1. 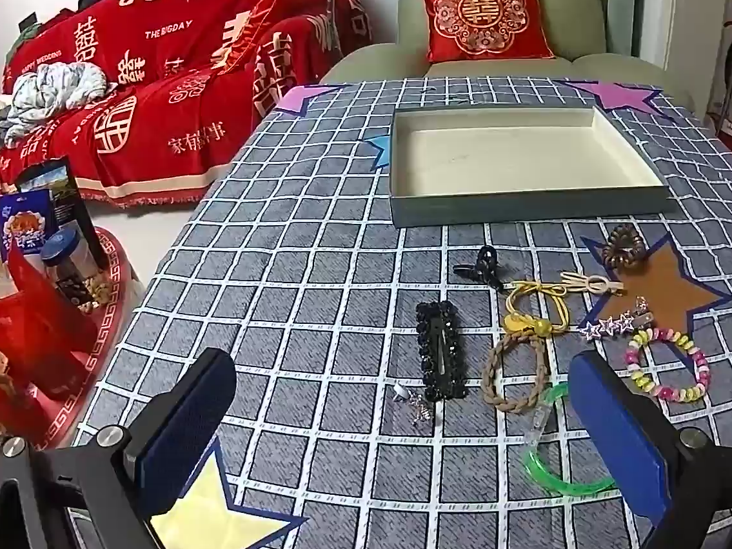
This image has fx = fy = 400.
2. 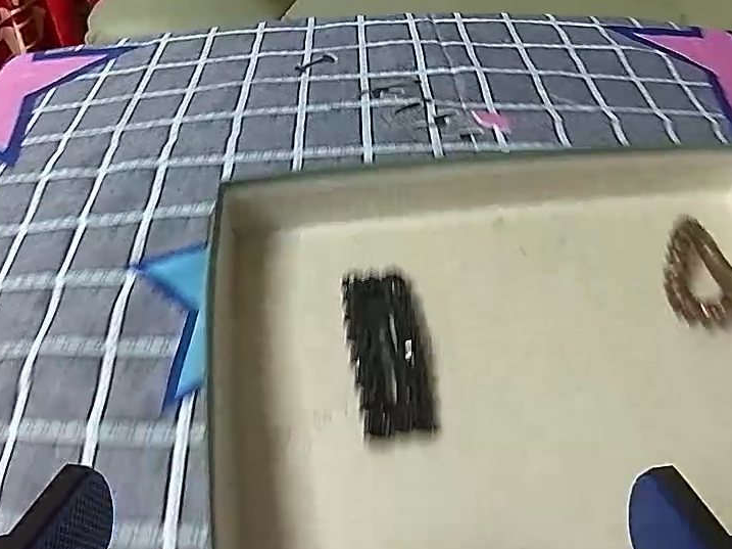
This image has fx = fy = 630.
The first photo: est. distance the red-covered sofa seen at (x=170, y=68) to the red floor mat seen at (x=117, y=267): 129.1 cm
